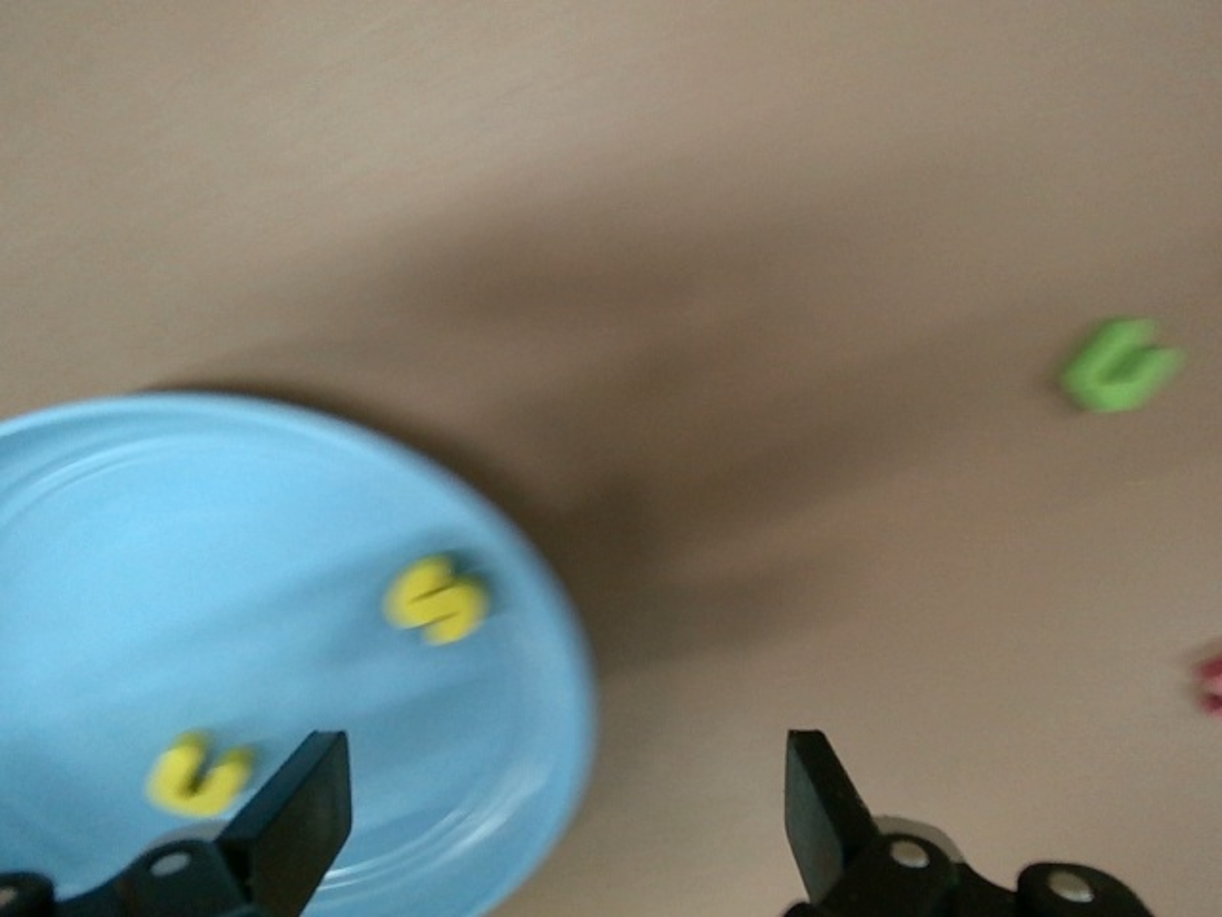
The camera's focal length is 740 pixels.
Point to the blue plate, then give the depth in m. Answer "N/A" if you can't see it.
113,554, 0.198 m
